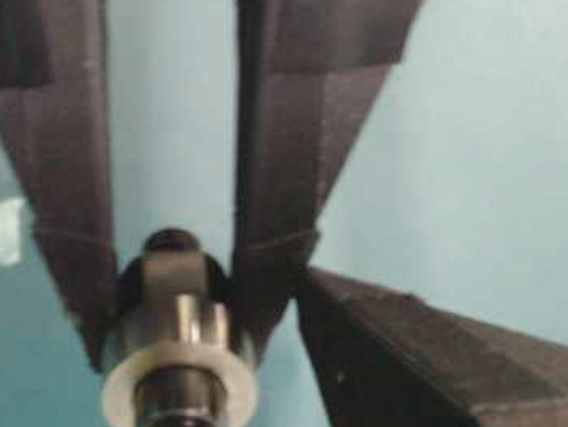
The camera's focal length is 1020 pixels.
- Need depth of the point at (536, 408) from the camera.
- 8.4 centimeters
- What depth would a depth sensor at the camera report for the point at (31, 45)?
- 10.1 centimeters
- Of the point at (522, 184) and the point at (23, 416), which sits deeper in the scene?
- The point at (522, 184)
